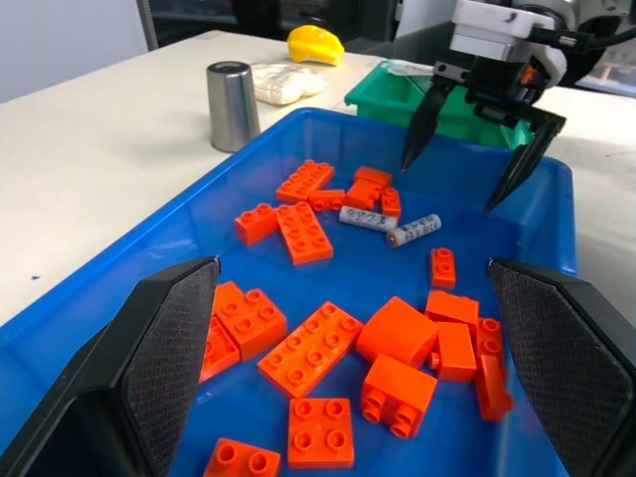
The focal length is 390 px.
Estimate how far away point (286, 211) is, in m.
0.31
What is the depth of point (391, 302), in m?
0.22
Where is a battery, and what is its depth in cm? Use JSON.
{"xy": [404, 234], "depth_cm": 29.3}
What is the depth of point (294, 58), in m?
0.69
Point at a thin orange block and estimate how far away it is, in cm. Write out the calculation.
Position in the image: (396, 390)
Endpoints: (364, 383), (426, 411)
Apparent size = √((426 − 364)² + (411 − 383)²) = 68 px
Actual size ≈ 3.0 cm
Depth = focal length × actual size / apparent size = 390 × 3.0 / 68 = 17.2 cm
